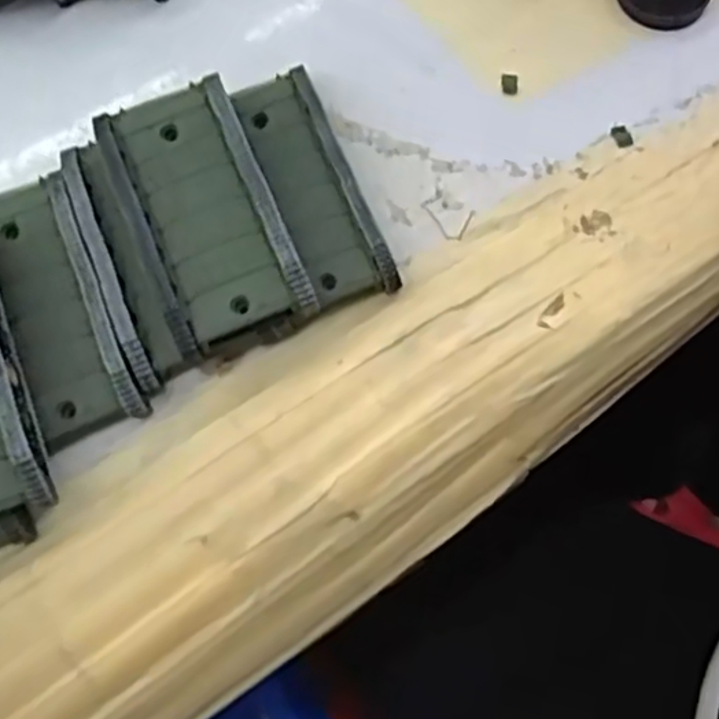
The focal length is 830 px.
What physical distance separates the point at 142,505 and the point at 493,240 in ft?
0.455

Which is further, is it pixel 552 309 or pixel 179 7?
pixel 179 7

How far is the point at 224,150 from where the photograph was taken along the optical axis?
269 millimetres

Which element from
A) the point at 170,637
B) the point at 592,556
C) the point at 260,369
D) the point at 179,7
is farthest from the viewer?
the point at 592,556

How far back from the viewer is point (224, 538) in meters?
0.245

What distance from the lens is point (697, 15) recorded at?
299 millimetres

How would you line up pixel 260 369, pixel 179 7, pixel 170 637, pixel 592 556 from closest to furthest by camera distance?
pixel 170 637
pixel 260 369
pixel 179 7
pixel 592 556

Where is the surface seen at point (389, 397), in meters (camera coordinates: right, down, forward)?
(0.010, 0.011, 0.253)

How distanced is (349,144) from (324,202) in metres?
0.035

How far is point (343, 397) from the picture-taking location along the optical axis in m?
0.255

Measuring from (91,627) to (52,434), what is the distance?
0.058m

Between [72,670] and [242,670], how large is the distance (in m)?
0.046

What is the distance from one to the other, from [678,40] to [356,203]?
5.70 inches

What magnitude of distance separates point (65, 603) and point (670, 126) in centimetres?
25.0

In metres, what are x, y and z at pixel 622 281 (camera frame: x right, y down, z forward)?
(0.089, -0.026, 0.269)

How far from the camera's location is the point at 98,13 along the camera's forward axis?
329mm

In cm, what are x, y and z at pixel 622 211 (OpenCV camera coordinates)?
(9.2, -5.1, 27.7)

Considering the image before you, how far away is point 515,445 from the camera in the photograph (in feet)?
0.850

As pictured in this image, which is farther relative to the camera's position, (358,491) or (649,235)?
(649,235)

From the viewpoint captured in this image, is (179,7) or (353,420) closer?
(353,420)

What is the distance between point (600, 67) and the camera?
11.73 inches

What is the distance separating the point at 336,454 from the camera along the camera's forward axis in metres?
0.250

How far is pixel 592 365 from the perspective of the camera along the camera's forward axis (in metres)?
0.262
